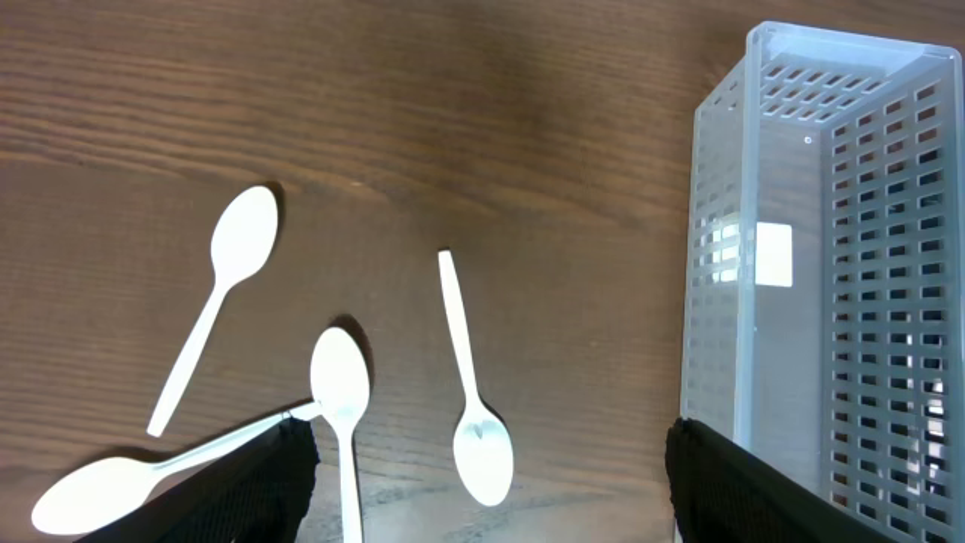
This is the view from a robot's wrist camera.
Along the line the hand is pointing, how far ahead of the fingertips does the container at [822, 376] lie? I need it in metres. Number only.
0.207
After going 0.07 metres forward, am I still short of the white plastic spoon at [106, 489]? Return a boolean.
true
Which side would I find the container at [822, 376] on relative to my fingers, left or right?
right
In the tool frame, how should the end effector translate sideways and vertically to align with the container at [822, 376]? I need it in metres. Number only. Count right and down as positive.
(0.239, 0.145)
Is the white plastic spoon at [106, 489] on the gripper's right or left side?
left
